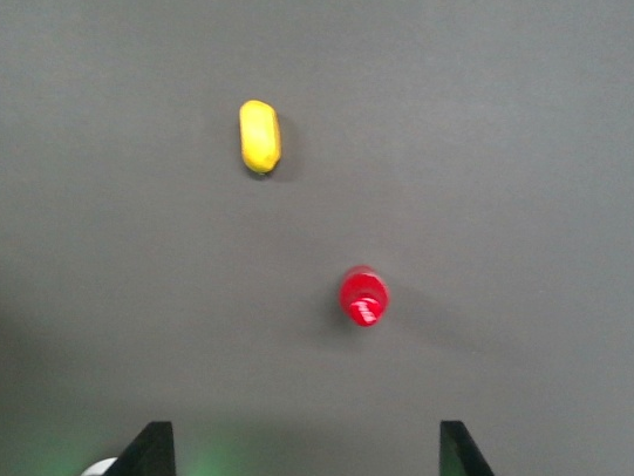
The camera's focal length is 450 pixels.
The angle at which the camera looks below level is 86 degrees.
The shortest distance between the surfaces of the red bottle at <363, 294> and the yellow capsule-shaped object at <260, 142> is 15 cm.
